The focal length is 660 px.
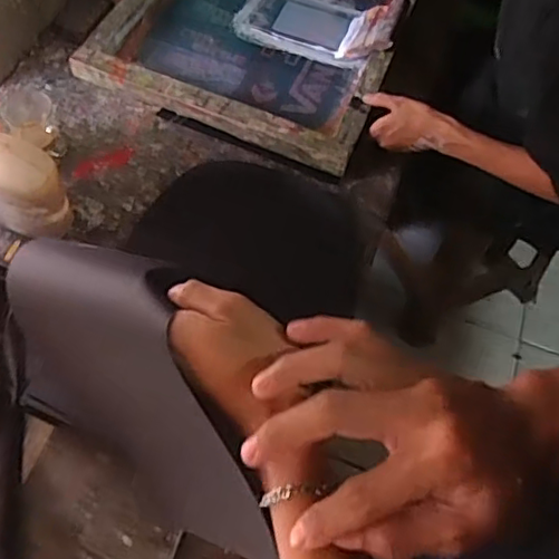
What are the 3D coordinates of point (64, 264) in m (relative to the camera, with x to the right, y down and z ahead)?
(-0.178, -0.015, 0.540)

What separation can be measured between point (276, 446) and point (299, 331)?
0.208 ft

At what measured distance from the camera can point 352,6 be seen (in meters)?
1.122

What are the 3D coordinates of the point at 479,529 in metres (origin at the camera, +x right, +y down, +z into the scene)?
(0.090, 0.110, 0.336)

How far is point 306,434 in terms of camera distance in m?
0.334

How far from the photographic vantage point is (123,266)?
1.571ft

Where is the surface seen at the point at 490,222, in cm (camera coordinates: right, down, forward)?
(35.0, -10.3, 112.6)

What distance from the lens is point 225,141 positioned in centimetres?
96.6

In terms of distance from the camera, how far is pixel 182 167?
941 mm

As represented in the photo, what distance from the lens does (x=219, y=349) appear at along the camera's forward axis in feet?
1.216

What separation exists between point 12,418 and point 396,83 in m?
1.089

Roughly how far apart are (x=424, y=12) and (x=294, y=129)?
595mm

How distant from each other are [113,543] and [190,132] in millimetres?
537

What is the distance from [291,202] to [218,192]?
106 millimetres

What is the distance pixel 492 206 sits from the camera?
110.1 centimetres

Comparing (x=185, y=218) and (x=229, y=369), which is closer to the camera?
(x=229, y=369)

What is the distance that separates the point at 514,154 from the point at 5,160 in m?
0.663

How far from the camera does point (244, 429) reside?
14.56 inches

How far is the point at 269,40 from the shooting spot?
107.1 centimetres
